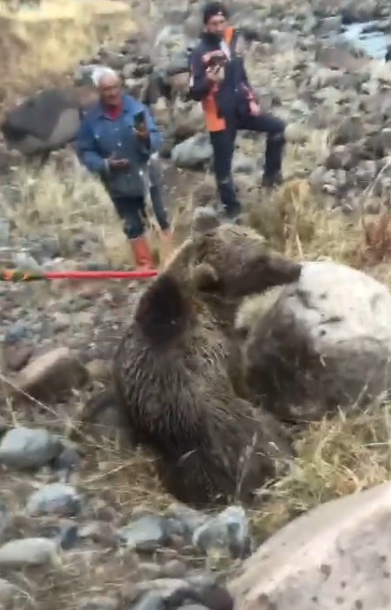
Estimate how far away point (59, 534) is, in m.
3.85
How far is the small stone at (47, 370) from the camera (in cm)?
493.8
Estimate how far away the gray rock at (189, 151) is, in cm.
803.1
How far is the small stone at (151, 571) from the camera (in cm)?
363.9
